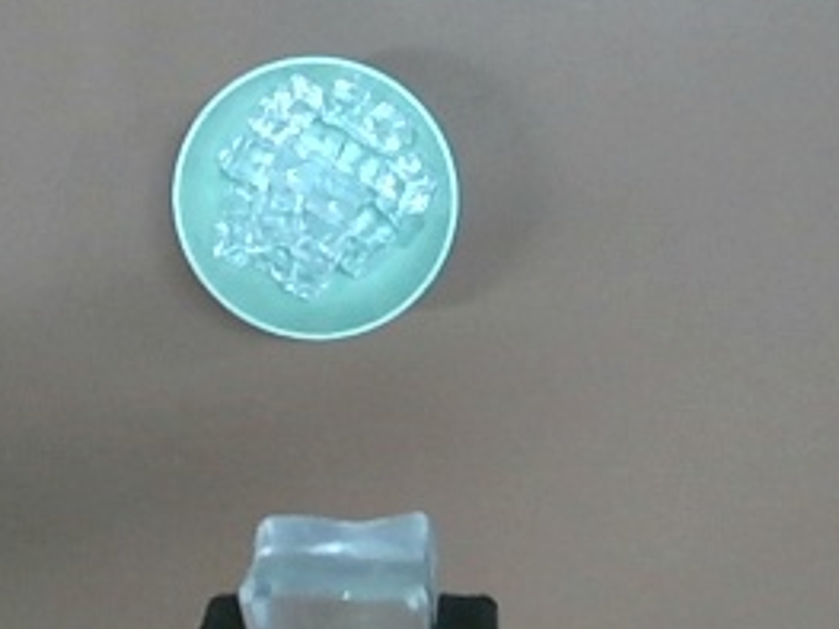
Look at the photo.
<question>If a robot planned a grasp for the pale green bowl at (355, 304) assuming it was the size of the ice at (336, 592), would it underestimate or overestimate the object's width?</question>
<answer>underestimate</answer>
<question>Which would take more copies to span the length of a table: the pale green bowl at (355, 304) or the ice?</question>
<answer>the ice</answer>
